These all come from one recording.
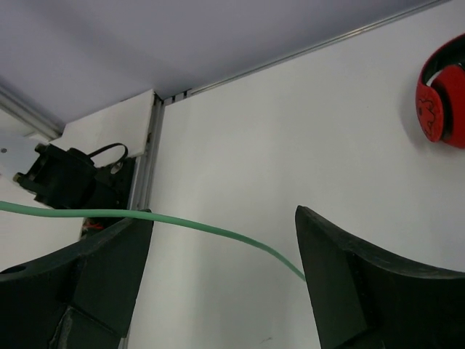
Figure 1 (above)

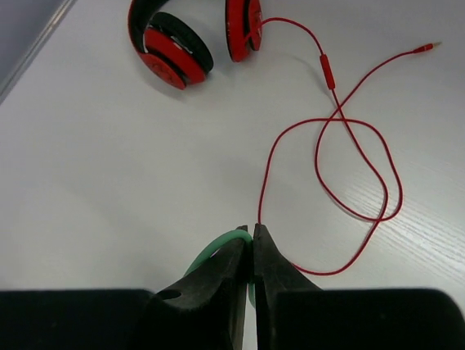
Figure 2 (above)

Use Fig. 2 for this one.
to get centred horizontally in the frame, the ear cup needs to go right.
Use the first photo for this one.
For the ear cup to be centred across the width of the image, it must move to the left.
